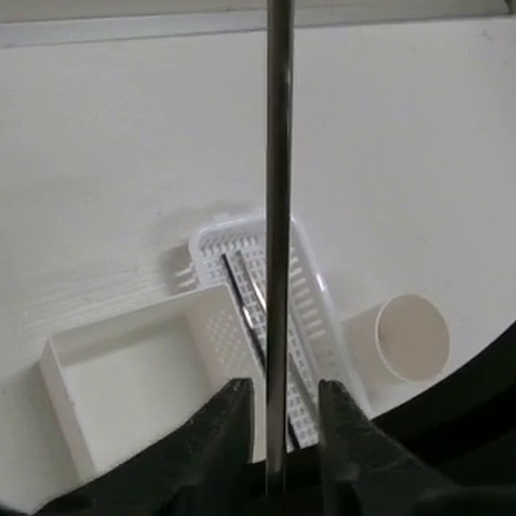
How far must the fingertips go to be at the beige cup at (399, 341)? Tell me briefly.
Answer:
approx 420 mm
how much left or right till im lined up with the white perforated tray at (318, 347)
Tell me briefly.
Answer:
Should be 19 mm right.
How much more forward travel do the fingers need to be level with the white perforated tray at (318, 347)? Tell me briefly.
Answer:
232 mm along the approach axis.
